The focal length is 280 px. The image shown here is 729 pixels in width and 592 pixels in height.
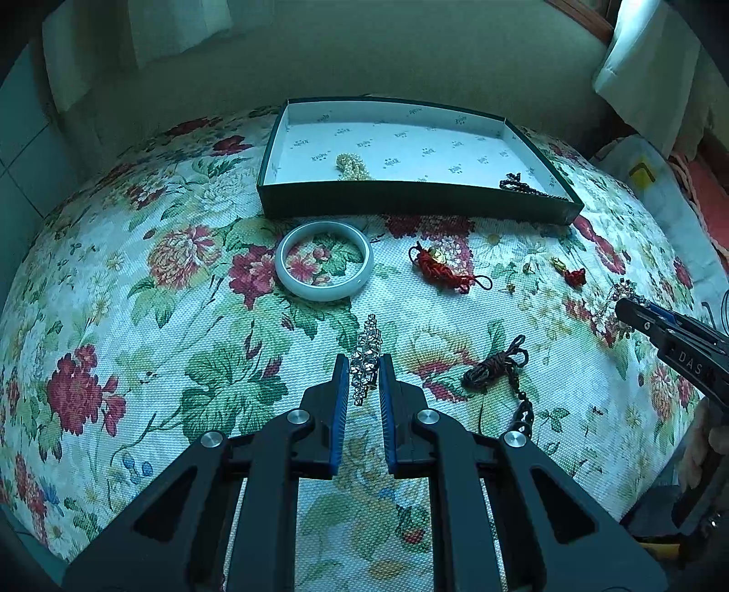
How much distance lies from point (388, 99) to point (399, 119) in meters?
0.034

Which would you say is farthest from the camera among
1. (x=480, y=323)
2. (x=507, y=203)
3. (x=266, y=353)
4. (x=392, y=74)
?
(x=392, y=74)

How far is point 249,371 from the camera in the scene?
155mm

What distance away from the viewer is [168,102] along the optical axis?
34.5 cm

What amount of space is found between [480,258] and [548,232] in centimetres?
11.4

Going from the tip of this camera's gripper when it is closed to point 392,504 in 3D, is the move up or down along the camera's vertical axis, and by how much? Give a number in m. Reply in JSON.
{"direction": "down", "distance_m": 0.080}

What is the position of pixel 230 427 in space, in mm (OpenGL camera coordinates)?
(-77, -77, -136)

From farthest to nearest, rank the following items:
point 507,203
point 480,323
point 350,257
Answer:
point 507,203 → point 350,257 → point 480,323

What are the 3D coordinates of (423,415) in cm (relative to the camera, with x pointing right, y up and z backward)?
(1.7, -3.5, -7.4)

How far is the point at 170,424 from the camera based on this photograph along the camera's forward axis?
0.129 meters

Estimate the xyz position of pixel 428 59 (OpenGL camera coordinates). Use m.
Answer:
(0.125, 0.454, -0.393)

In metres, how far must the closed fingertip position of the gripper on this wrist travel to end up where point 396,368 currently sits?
0.040

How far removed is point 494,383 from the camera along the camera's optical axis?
0.531 feet

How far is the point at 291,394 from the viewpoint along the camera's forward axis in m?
0.151

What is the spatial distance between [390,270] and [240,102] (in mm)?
464

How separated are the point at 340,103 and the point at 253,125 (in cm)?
14.9

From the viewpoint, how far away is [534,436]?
14.2 cm

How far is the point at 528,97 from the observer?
1.505ft

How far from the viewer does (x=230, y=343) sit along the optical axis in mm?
163

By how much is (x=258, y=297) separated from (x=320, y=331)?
0.166 ft

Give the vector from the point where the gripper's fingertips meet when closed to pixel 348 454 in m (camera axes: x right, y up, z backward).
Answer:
(-0.008, -0.053, -0.005)

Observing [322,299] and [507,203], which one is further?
[507,203]

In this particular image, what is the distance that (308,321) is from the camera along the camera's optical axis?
0.176 meters

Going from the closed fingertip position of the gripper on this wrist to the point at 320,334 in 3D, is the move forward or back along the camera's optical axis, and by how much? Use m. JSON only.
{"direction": "forward", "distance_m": 0.042}

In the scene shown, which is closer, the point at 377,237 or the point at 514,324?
the point at 514,324

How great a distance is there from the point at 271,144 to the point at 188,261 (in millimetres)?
138
